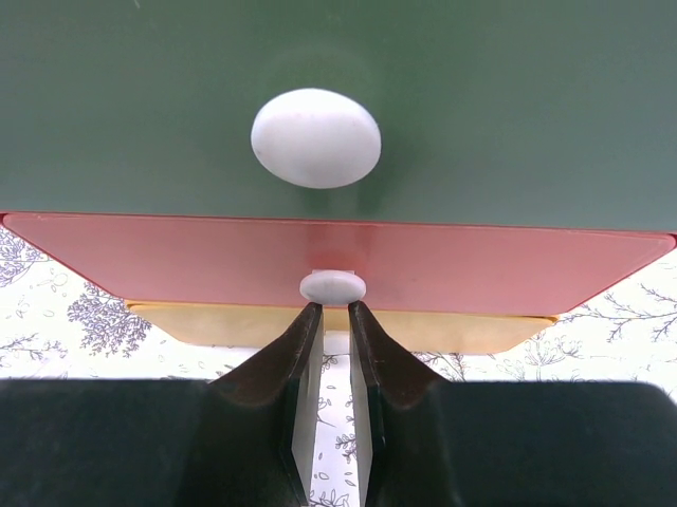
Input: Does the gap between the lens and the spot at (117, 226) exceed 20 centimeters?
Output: No
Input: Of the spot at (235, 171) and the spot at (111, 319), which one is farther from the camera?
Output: The spot at (111, 319)
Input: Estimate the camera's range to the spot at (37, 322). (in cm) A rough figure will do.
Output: 25 centimeters
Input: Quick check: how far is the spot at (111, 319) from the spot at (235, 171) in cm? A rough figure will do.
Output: 20 centimeters
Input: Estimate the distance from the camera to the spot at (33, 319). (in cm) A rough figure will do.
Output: 25 centimeters
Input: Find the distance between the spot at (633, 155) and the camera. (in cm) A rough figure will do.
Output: 9 centimeters
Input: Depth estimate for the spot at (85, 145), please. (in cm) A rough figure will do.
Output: 9 centimeters
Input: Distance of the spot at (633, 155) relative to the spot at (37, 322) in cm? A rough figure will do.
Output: 30 centimeters
